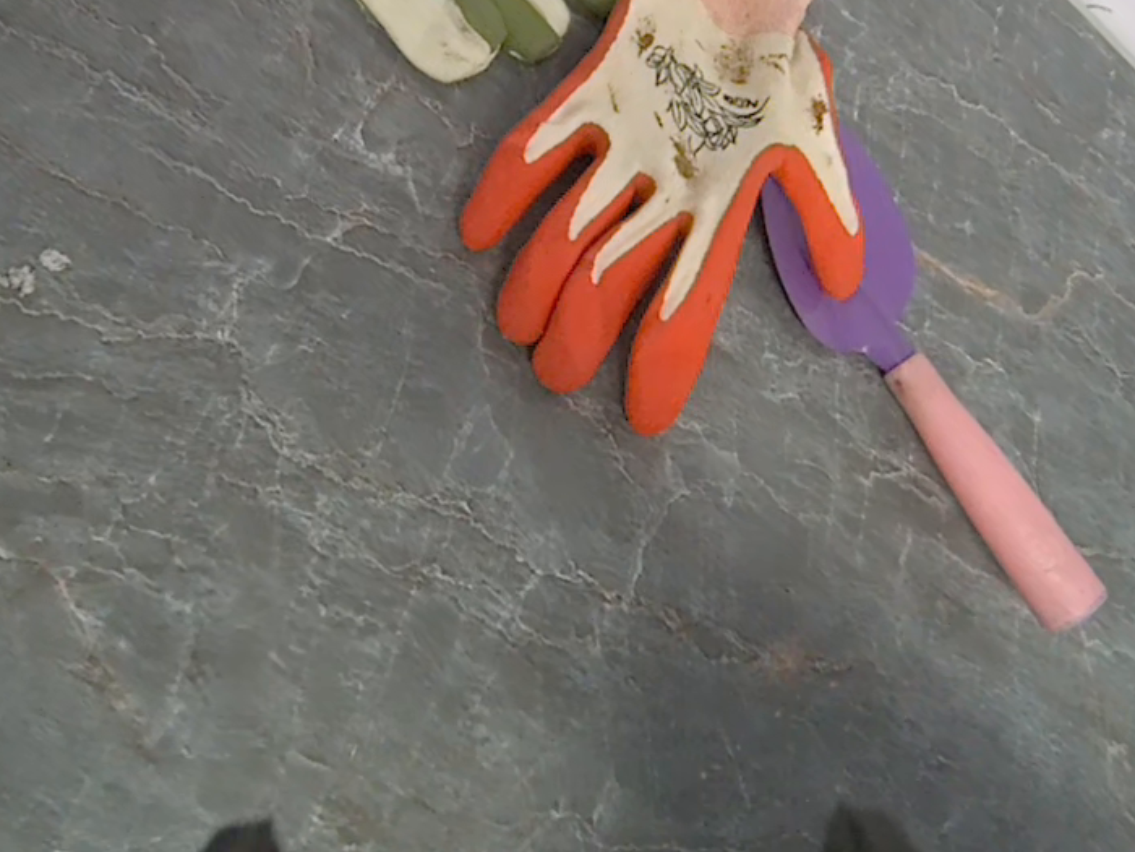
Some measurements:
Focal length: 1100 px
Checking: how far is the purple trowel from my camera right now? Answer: 38.4 cm
